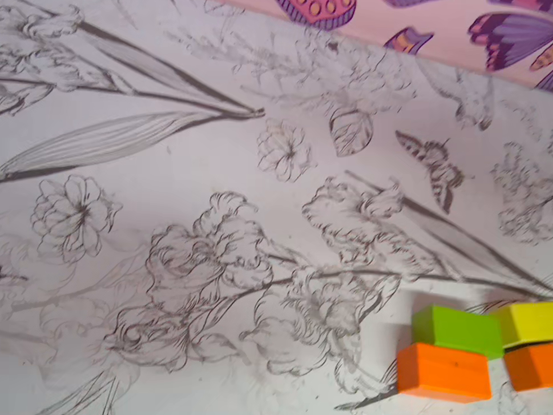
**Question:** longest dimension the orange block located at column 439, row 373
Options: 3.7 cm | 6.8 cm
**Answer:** 6.8 cm

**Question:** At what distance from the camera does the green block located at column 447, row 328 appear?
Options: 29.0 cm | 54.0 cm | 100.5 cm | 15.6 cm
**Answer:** 29.0 cm

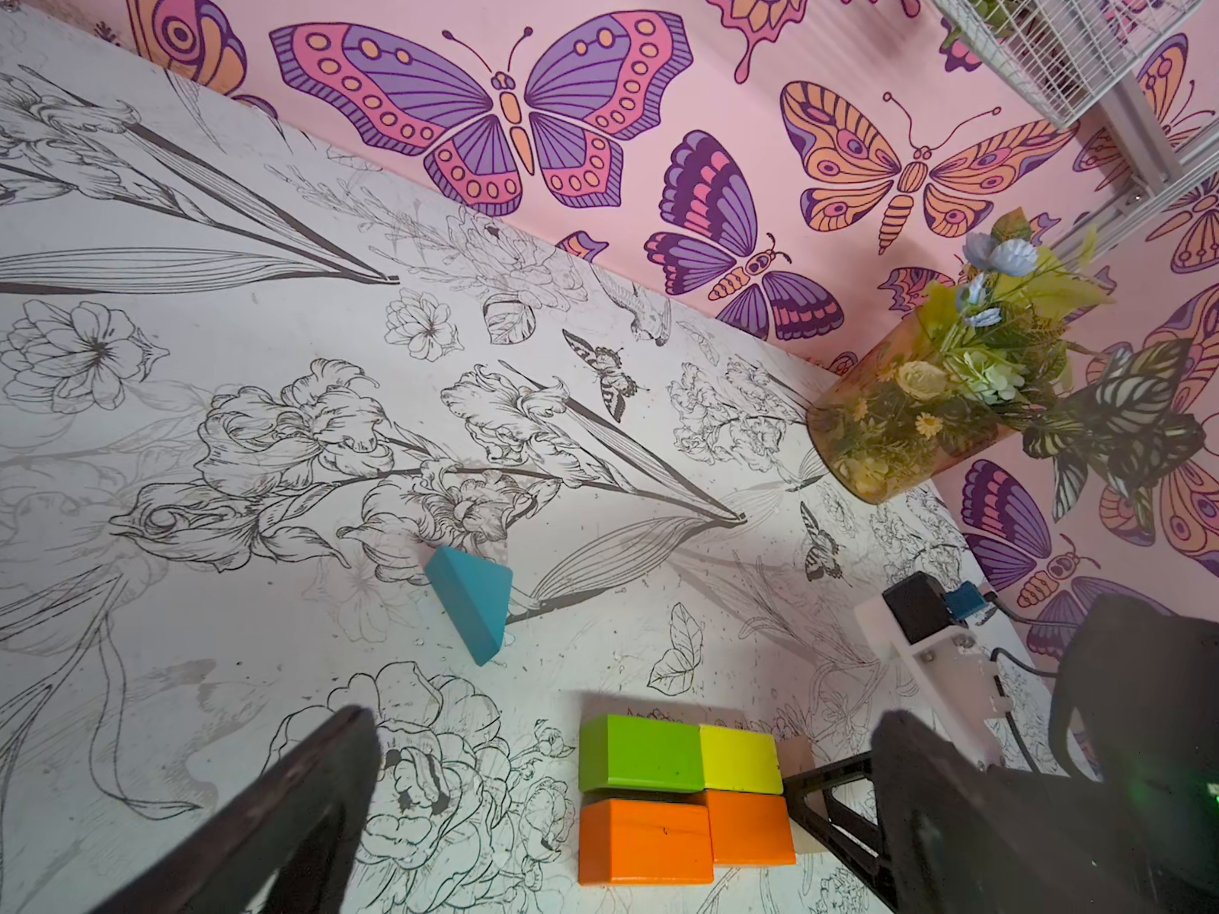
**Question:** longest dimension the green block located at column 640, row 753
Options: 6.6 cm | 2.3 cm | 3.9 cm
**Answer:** 6.6 cm

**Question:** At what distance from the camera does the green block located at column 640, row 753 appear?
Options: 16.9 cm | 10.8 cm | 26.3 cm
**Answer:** 26.3 cm

